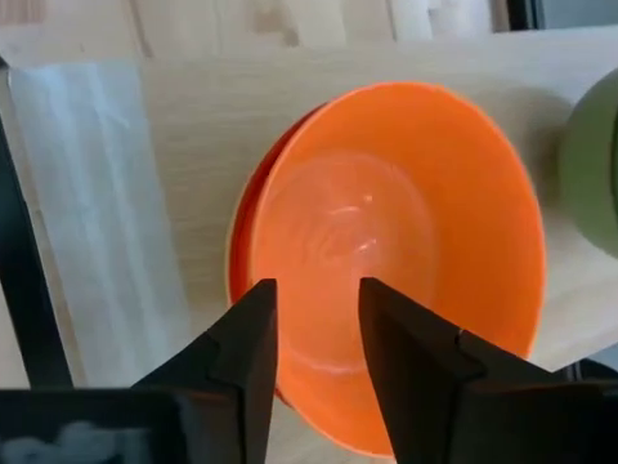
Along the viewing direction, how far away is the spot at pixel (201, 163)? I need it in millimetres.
Somewhere near 170 millimetres.
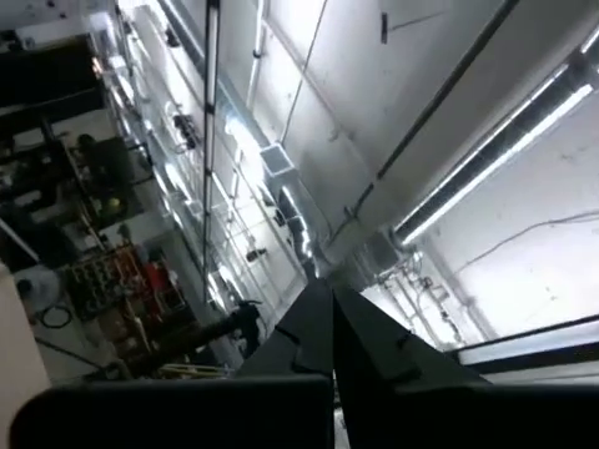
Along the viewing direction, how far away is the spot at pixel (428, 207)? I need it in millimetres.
Somewhere near 2155 millimetres.
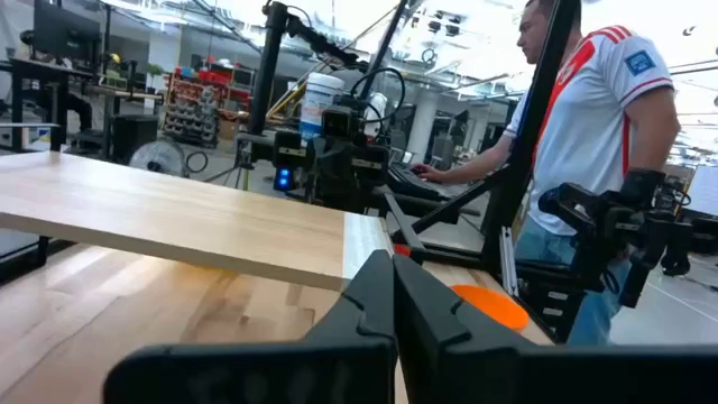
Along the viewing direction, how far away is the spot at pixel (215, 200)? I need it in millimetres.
Somewhere near 346 millimetres.
